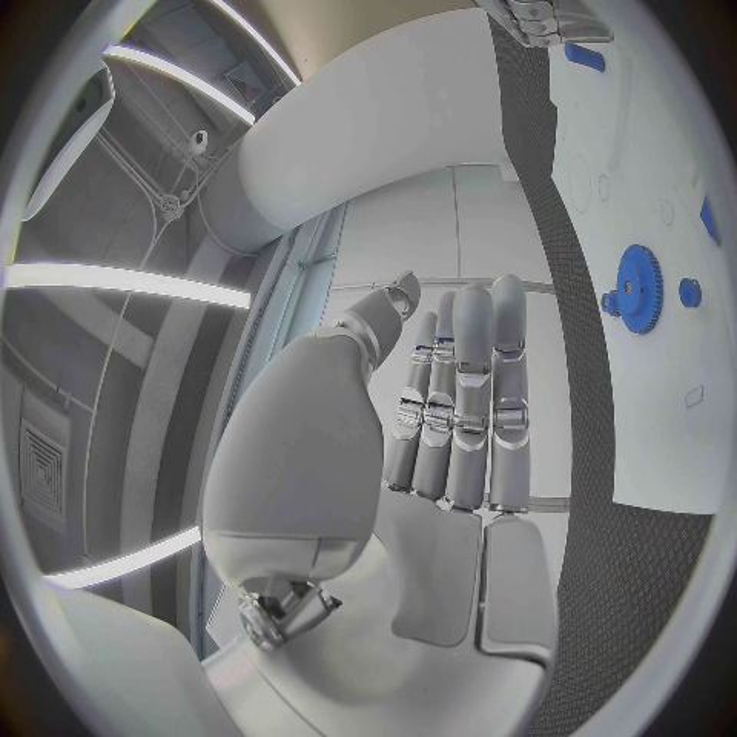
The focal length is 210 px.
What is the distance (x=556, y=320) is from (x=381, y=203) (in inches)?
56.50

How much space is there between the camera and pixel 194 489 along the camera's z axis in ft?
4.19

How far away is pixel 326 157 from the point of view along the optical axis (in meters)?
1.01

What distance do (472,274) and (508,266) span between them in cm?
23.9

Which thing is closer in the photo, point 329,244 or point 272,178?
point 272,178

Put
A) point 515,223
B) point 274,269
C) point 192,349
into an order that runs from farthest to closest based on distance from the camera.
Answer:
point 274,269, point 192,349, point 515,223

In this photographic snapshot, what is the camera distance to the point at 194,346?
1464mm

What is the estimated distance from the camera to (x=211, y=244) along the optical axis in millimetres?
1468

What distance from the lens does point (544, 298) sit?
91.5 centimetres

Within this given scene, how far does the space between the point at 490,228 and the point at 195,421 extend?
2.63 m

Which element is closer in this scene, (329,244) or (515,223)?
(515,223)

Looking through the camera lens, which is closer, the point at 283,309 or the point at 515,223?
the point at 515,223

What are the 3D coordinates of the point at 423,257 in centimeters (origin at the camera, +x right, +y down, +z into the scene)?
(32.5, -57.8, 122.9)

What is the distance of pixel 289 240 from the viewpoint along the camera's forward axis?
2.14 m

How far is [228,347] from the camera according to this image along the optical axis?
5.464ft

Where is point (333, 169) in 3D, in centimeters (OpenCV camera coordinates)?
(-24.2, -102.6, 108.5)

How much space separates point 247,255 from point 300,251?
0.64m

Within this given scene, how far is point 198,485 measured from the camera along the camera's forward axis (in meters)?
1.27

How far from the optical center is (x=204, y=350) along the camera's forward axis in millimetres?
1572

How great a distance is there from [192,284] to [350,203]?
1.38 m

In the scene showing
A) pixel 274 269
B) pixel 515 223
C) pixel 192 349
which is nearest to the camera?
pixel 515 223

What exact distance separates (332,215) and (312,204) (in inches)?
49.35

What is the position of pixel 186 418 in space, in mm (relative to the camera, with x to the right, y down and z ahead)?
(-1605, 333, 1367)
